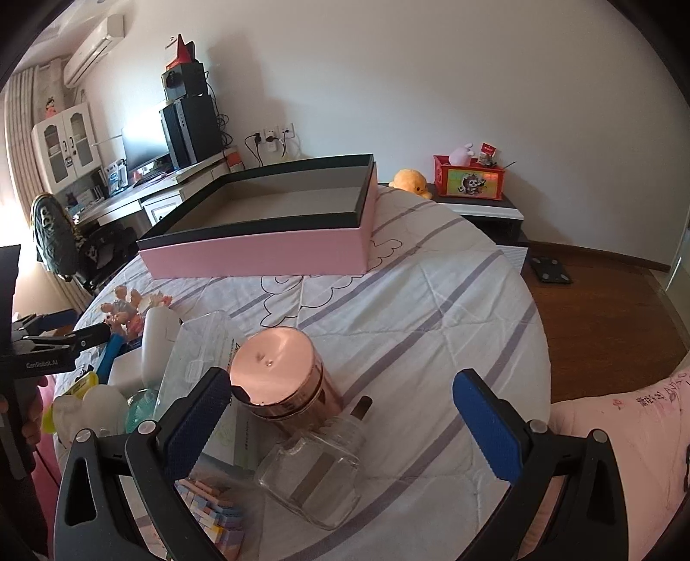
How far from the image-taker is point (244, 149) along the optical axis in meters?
1.29

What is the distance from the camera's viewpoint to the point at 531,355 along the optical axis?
14.5cm

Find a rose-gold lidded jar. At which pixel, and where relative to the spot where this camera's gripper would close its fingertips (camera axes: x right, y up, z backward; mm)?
[280,380], offset (-26, 2, 25)

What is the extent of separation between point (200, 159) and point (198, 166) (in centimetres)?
9.6

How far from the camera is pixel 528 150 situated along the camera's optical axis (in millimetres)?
1020

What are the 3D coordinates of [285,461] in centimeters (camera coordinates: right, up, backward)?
(-2.8, -8.4, -11.3)

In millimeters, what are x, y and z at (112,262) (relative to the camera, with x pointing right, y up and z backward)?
(-1528, 226, -1291)

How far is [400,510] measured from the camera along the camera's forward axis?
0.09 meters

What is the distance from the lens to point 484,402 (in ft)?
0.26

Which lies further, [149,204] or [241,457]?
[149,204]

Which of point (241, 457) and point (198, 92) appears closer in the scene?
point (241, 457)

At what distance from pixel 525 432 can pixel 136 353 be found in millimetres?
247

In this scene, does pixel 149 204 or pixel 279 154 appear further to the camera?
pixel 279 154

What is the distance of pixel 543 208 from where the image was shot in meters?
1.20

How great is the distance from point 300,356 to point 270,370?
0.57 inches

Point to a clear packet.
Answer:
[202,345]

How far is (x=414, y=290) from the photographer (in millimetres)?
209

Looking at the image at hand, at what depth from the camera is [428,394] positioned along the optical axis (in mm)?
141

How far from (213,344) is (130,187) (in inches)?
83.18

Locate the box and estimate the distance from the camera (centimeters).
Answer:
(258, 246), 23.5 centimeters

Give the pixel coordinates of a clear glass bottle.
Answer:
(314,470)
